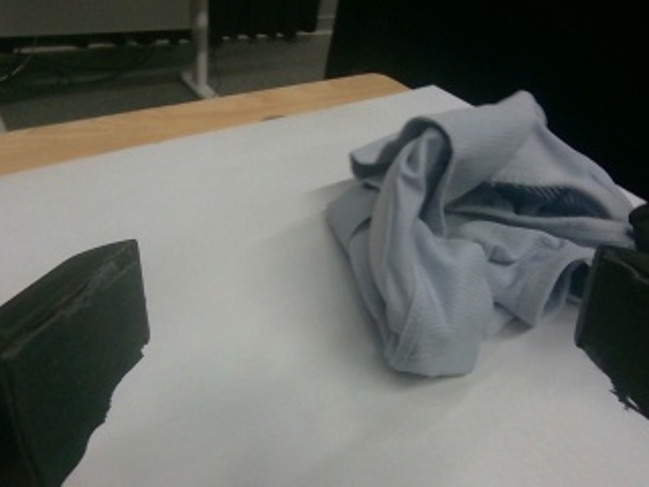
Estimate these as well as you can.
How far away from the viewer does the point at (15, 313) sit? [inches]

That's 2.4 inches.

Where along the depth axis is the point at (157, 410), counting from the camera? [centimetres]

About 21.2 centimetres.

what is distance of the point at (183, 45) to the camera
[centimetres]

Maybe 211.7 centimetres.

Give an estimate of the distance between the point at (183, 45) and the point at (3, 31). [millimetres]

Looks like 895 millimetres.

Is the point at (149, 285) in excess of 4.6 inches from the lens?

Yes

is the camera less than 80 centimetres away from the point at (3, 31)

No

